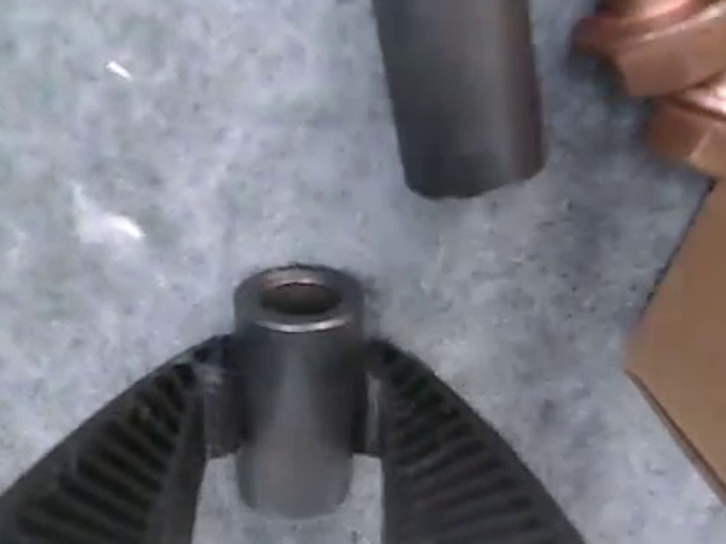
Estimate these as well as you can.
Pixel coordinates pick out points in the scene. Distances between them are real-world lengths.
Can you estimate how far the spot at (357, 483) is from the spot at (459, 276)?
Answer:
I get 1.8 inches.
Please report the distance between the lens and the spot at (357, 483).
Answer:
It's 5.8 inches away.
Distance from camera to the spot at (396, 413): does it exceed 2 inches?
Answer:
Yes
